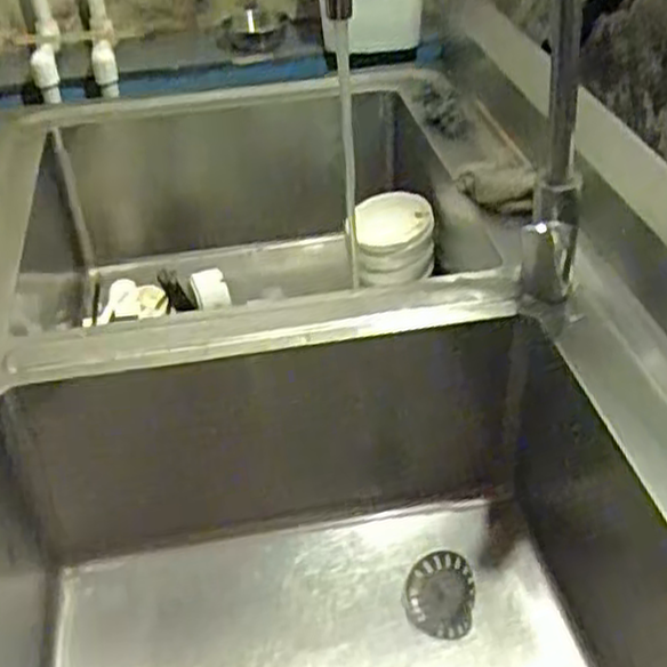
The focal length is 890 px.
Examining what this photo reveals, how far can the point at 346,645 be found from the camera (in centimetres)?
85.9

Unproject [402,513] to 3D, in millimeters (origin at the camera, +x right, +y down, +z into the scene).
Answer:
(75, 195, 968)

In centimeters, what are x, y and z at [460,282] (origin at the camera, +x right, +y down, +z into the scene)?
(12.7, -5.1, 89.0)

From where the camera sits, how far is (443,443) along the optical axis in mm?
935

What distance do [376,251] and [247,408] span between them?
0.32 metres

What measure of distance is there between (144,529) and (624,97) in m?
0.70

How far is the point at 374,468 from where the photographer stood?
95.2 centimetres

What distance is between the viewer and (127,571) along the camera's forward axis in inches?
36.69

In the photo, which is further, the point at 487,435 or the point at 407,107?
the point at 407,107

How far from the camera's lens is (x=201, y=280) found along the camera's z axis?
1.28m

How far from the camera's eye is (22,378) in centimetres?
82.1

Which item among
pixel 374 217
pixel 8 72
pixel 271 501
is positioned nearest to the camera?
pixel 271 501

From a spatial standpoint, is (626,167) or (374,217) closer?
(626,167)

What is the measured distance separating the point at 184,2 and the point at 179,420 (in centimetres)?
77.6

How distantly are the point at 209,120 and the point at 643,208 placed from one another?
68.1 cm

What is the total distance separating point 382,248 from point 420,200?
120 mm

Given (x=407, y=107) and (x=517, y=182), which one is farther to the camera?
(x=407, y=107)

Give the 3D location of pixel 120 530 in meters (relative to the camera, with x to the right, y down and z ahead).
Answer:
(-0.227, 0.210, 0.951)

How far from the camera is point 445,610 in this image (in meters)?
0.87

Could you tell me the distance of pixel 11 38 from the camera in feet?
4.96

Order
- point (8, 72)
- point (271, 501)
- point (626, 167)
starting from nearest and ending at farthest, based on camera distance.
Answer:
point (626, 167) → point (271, 501) → point (8, 72)

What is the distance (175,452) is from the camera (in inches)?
35.78

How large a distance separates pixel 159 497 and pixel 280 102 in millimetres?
635
